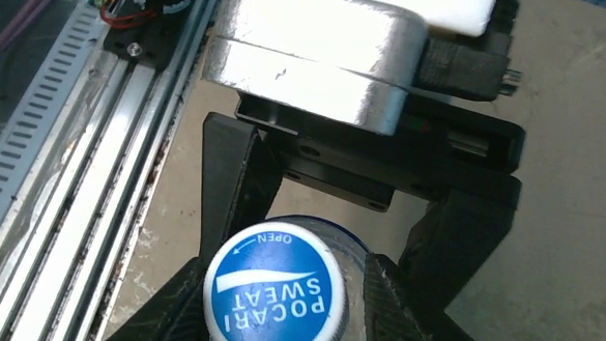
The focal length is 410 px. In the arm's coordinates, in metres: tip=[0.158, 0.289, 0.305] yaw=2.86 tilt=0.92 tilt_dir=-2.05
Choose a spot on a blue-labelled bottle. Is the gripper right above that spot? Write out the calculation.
Blue-labelled bottle: pixel (284, 283)
Where the gripper would land: (289, 277)
Offset right in the image ≈ -0.005 m
Offset up in the image ≈ -0.003 m
Image right, in the arm's axes = (cos(yaw), sin(yaw)) = (cos(2.86), sin(2.86)) = (-0.961, 0.278)
Image up, in the arm's axes = (-sin(yaw), cos(yaw)) = (-0.278, -0.961)
Move = offset right · image right + offset up · image up = -0.005 · (-0.961, 0.278) + (-0.003) · (-0.278, -0.961) = (0.006, 0.001) m
Target = tip + move = (0.158, 0.289) + (0.006, 0.001) = (0.164, 0.290) m
Length of the move = √(0.006² + 0.001²) = 0.006 m
Lined up (within 0.02 m)? 0.006 < 0.02, so yes
